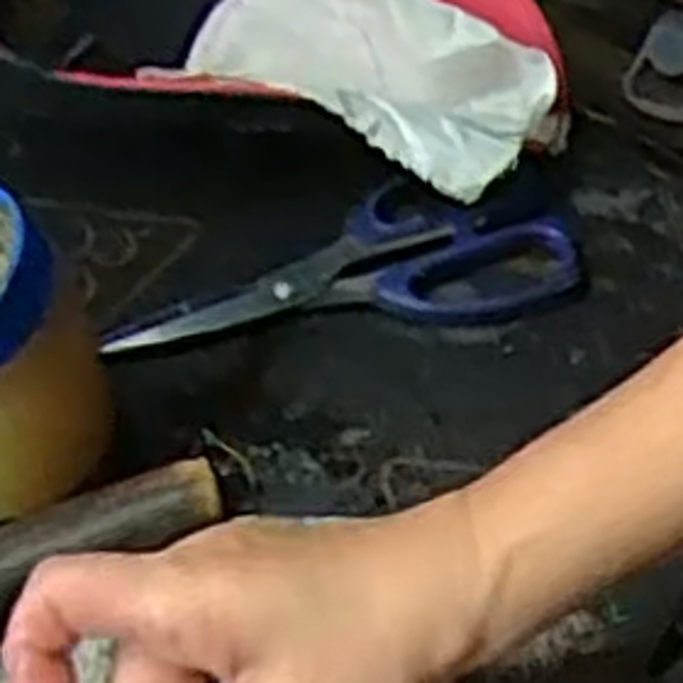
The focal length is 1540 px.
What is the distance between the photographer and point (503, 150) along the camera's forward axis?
56.8 centimetres

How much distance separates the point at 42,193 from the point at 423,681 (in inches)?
12.33

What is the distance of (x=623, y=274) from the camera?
575mm

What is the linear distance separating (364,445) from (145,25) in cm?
25.9

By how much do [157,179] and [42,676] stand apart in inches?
10.55

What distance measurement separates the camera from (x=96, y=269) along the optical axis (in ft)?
2.00

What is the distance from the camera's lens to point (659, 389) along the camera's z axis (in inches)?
15.34

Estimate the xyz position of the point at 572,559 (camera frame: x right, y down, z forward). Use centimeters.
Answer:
(5.8, 5.5, 38.5)

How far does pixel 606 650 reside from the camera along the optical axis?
0.47 m

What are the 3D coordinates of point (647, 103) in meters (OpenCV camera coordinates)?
(0.267, -0.208, 1.323)

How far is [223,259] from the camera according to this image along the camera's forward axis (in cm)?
60.4

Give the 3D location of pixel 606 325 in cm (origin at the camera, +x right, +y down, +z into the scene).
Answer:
(9.9, -0.6, 56.6)

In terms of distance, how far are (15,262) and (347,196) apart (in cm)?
17.2

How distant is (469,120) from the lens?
0.57m

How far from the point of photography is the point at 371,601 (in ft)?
1.28

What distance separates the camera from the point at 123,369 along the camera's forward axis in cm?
57.1
